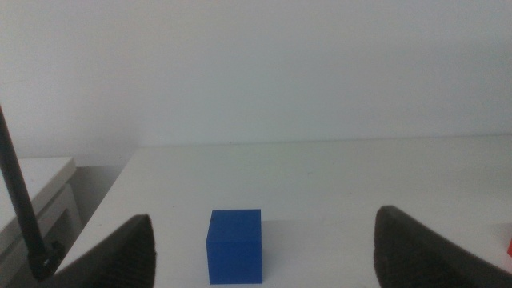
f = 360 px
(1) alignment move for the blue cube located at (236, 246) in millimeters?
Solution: left by 21 mm; down by 127 mm
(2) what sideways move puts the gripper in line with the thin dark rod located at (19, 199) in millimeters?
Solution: left by 268 mm
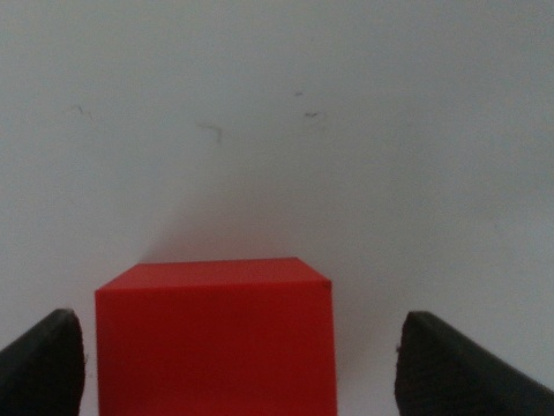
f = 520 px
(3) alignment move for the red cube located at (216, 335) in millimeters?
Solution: left by 6 mm; up by 5 mm
